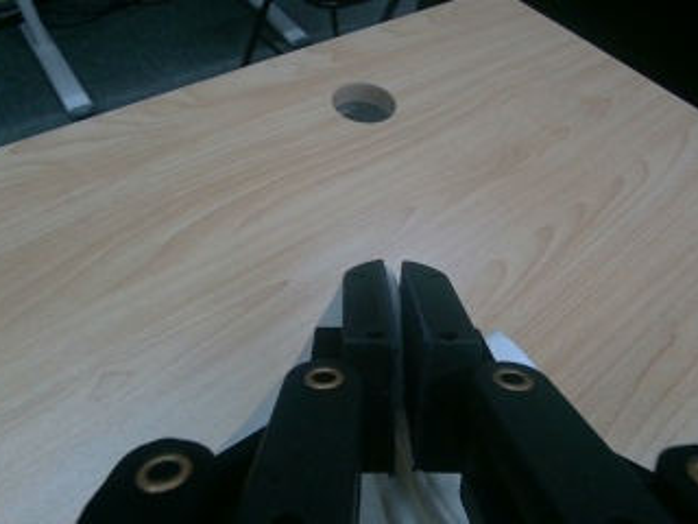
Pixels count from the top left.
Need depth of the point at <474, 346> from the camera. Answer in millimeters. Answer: 75
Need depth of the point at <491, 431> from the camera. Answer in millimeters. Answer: 61
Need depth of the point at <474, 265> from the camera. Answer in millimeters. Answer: 289
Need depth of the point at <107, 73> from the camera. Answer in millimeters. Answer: 1460
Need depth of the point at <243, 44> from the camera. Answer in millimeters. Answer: 1607
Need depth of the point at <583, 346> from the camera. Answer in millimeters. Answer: 263
